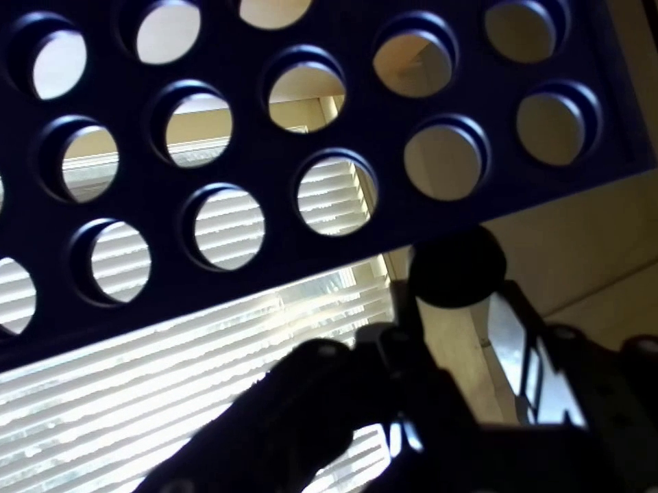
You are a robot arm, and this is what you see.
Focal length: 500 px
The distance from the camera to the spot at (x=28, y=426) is 59.0 centimetres.
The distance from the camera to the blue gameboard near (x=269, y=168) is 15.2 centimetres.
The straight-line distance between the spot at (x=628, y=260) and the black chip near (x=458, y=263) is 101.0 centimetres.
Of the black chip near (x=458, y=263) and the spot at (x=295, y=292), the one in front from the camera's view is the black chip near (x=458, y=263).
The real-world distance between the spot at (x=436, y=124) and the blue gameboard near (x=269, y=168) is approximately 5.4 centimetres.
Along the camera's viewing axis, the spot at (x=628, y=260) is 99.1 centimetres out.
